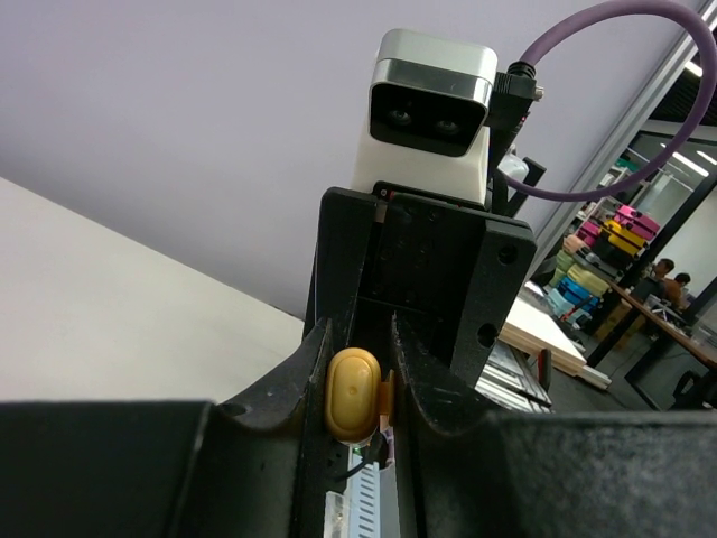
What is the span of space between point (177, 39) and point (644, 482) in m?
0.823

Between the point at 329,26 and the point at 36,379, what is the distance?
2.014 feet

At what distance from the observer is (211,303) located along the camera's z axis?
706 millimetres

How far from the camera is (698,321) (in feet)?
13.498

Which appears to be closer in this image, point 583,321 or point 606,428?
point 606,428

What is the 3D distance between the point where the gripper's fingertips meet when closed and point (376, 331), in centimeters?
5.6

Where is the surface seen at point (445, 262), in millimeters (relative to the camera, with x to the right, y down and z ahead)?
(34, -3, 189)

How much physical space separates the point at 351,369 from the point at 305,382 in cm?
2.2

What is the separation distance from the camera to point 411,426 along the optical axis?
6.4 cm

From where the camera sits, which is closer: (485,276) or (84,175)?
(485,276)

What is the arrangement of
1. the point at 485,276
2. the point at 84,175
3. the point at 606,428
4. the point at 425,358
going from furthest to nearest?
the point at 84,175 > the point at 485,276 > the point at 425,358 > the point at 606,428

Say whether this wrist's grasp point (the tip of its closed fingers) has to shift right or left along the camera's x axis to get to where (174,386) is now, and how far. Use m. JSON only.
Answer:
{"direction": "left", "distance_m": 0.227}

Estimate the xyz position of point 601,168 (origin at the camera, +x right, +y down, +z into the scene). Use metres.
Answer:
(0.412, -0.177, 0.762)

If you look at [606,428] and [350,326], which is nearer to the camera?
[606,428]

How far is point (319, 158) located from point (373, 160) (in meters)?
0.593

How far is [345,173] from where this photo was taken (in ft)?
2.523

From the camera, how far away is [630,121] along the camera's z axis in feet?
2.421

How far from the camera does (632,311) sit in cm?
396.4

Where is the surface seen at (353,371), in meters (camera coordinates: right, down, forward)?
(-0.003, 0.025, 0.110)

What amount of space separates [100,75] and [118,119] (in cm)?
7.0

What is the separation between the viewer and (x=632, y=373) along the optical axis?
4.208m

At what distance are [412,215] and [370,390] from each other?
0.301ft

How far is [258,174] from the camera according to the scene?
0.770 m

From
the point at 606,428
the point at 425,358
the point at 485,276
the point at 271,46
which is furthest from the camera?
the point at 271,46

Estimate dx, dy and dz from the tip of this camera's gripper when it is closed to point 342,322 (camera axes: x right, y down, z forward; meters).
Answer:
(-0.008, 0.003, 0.030)

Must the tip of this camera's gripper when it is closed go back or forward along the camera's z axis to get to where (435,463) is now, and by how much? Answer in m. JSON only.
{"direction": "back", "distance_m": 0.100}

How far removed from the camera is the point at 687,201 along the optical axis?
4519 millimetres
